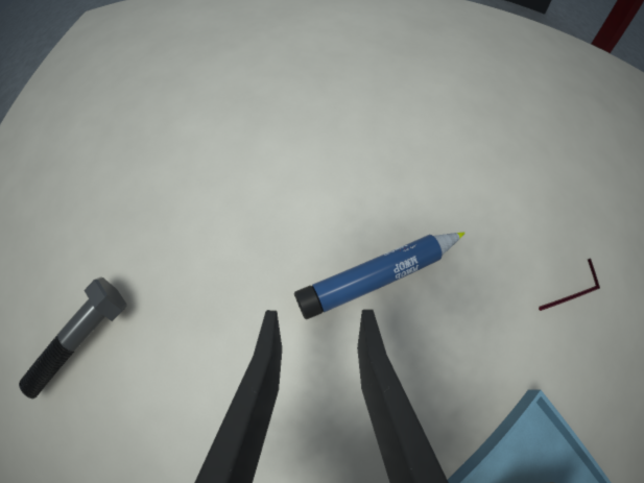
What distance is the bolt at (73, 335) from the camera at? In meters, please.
approx. 0.151 m

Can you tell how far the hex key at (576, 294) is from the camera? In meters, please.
approx. 0.181 m

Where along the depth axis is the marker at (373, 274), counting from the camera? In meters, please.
approx. 0.172 m

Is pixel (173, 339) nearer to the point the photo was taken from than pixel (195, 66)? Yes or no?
yes

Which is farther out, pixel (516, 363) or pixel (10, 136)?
pixel (10, 136)

